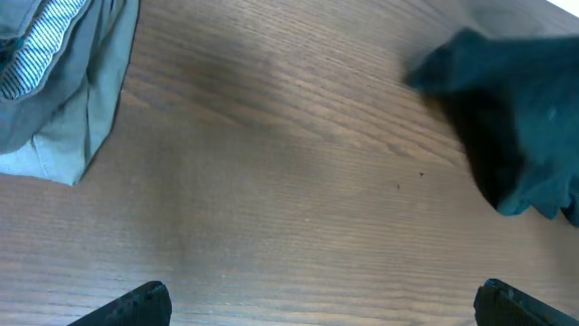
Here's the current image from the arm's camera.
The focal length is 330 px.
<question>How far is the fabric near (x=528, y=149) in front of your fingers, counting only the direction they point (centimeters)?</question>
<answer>28.7cm.</answer>
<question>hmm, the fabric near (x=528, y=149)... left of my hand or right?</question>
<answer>Right.</answer>
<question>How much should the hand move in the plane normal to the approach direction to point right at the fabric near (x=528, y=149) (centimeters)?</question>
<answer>Right 23.9cm and down 6.1cm.</answer>
